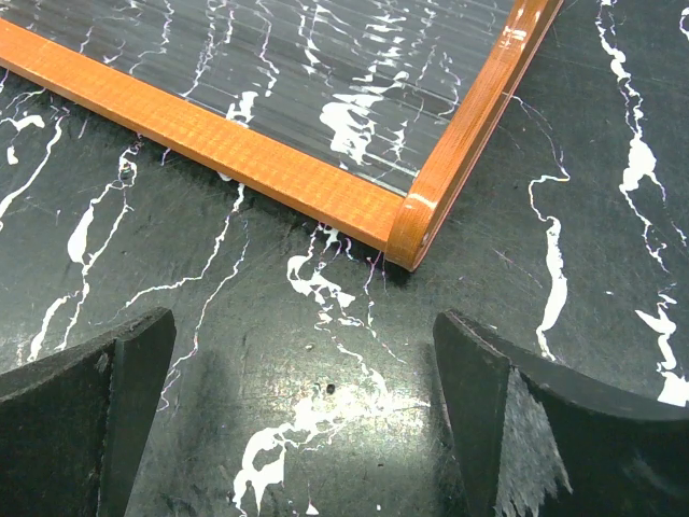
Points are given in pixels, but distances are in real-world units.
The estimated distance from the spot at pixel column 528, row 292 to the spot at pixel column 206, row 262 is 129 millimeters.
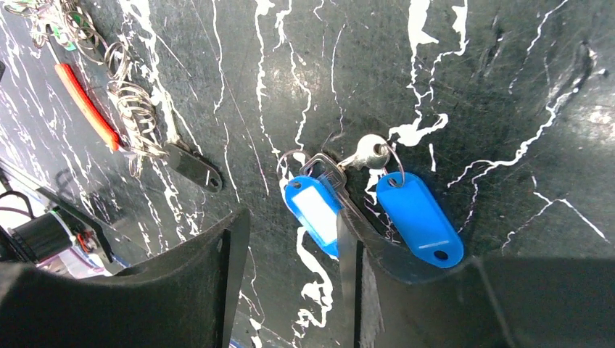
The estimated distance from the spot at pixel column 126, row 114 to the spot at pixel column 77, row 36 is 65 millimeters.
